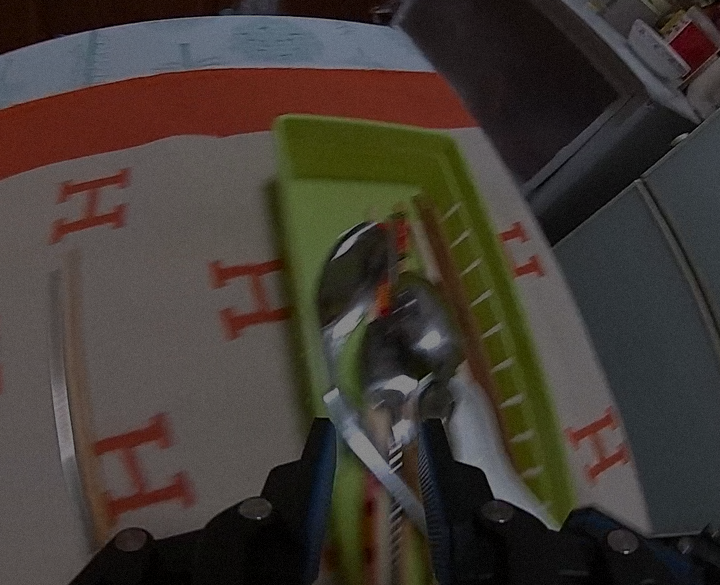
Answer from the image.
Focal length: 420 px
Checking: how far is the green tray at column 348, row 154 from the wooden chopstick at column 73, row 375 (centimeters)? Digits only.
20.3
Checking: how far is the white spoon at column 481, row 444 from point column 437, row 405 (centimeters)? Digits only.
3.4
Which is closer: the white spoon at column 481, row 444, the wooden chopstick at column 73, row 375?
wooden chopstick
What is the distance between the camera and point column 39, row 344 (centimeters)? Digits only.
16.5
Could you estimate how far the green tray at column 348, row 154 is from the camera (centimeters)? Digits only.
25.2
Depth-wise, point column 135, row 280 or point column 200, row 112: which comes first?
point column 135, row 280
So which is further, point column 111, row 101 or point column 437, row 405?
point column 111, row 101
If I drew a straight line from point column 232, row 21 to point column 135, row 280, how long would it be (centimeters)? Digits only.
30.1
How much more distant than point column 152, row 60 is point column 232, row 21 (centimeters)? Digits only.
5.4
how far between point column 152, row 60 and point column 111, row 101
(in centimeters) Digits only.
7.0
